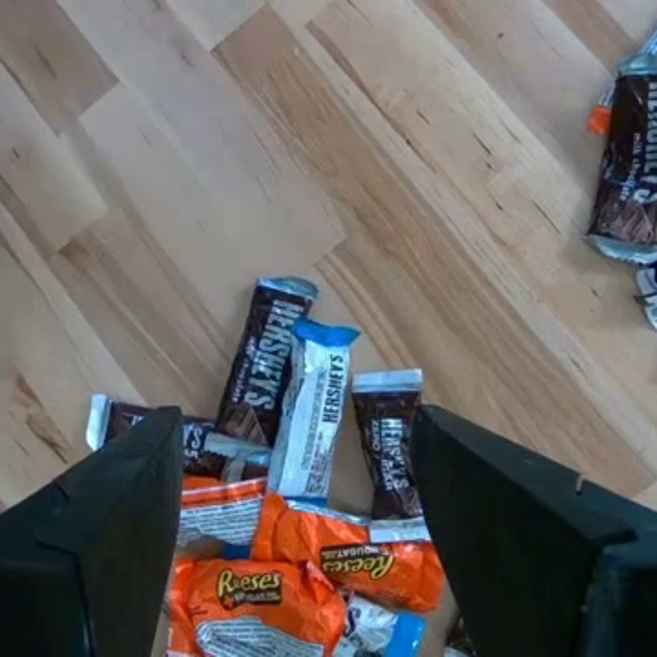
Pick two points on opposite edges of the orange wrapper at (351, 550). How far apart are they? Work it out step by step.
Real span ≈ 3.0 cm
Endpoints: (340, 587), (362, 519)
Apparent span = √((362 - 340)² + (587 - 519)²) = 71 px
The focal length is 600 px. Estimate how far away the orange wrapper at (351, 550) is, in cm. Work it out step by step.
Depth = focal length × real span / apparent span = 600 × 3.0 / 71 = 25.4 cm
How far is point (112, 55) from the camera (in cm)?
30.7
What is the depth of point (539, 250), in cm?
27.2
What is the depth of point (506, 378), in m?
0.270
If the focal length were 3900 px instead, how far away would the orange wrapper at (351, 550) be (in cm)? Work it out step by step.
Depth = focal length × real span / apparent span = 3900 × 3.0 / 71 = 164.8 cm
